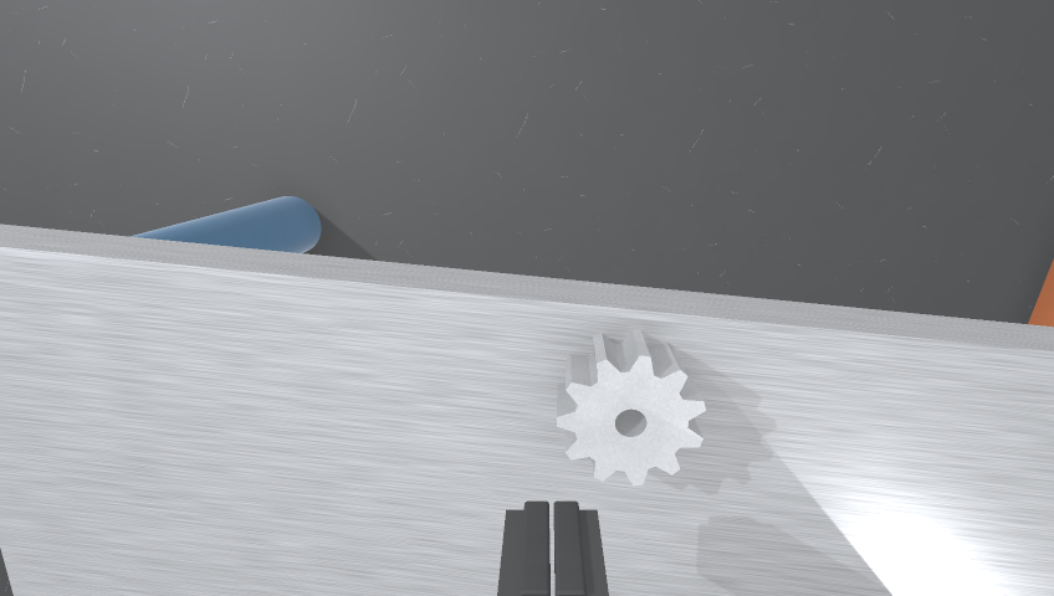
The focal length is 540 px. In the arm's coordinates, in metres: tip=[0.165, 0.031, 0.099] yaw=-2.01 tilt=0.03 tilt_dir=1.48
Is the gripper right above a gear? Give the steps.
Gear: at (628, 390)
Going straight down, the gripper lands at: (554, 446)
Offset right in the image ≈ 0.021 m
Offset up in the image ≈ 0.031 m
Image right, in the arm's axes = (cos(yaw), sin(yaw)) = (cos(-2.01), sin(-2.01)) = (-0.425, -0.905)
Image up, in the arm's axes = (-sin(yaw), cos(yaw)) = (0.905, -0.425)
Move = offset right × image right + offset up × image up = 0.021 × (-0.425, -0.905) + 0.031 × (0.905, -0.425) = (0.019, -0.032) m
New position = tip + move = (0.165, 0.031) + (0.019, -0.032) = (0.184, -0.001) m
Distance to move = √(0.019² + (-0.032)²) = 0.037 m
Lined up (within 0.02 m)? 0.037 ≥ 0.02, so no
